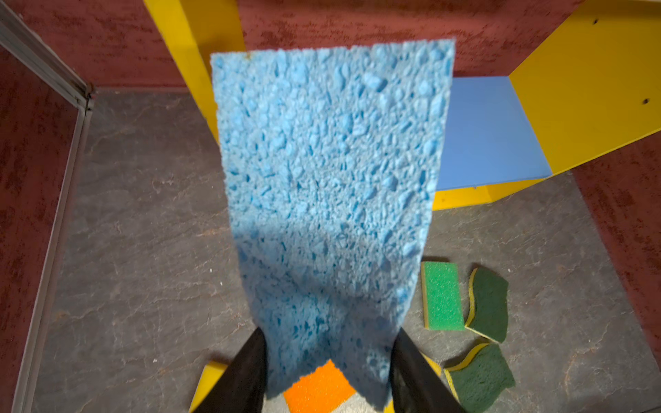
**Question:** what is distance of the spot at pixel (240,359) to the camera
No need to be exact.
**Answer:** 75 mm

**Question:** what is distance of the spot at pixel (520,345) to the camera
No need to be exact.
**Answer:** 449 mm

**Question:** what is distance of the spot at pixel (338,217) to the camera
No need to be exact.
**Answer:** 73 mm

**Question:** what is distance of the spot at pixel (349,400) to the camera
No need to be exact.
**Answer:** 384 mm

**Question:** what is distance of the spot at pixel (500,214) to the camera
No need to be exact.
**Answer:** 532 mm

